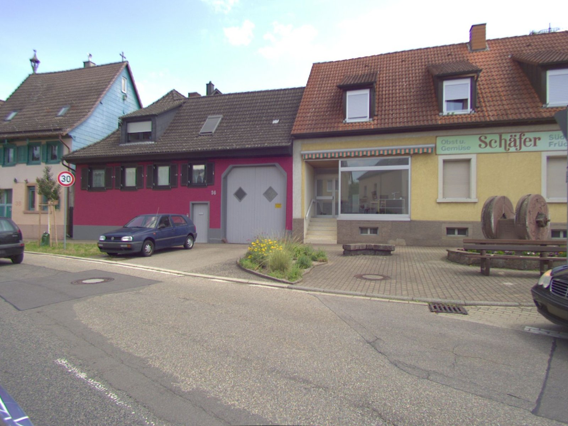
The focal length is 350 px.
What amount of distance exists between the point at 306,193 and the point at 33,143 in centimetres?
1707

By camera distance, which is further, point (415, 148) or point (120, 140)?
point (120, 140)

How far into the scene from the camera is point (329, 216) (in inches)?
698

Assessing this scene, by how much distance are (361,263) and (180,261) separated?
534cm

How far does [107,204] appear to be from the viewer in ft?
62.2

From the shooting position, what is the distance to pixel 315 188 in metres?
18.0

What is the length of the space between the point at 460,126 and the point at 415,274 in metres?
8.21

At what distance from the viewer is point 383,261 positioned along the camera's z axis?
1037cm

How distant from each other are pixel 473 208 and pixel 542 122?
3778 millimetres

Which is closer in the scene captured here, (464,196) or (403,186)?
(464,196)

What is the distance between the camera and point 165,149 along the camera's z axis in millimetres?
17388

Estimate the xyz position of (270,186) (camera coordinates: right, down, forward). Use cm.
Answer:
(-64, -118, 1657)

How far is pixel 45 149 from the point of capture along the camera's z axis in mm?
20525

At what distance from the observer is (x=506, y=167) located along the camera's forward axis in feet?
44.6

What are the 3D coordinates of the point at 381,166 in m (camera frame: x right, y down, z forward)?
(4.06, -1.89, 14.92)

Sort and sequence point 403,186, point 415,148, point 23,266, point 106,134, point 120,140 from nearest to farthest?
point 23,266 → point 415,148 → point 403,186 → point 120,140 → point 106,134

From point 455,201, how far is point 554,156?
3.66 metres

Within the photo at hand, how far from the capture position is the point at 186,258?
11252mm

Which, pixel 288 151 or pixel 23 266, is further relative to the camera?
pixel 288 151

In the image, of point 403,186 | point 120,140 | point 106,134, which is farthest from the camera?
point 106,134

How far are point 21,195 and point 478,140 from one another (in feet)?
79.6

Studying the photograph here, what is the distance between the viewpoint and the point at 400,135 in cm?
1472

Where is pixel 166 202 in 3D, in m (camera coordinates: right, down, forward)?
(-6.01, -0.51, 17.91)
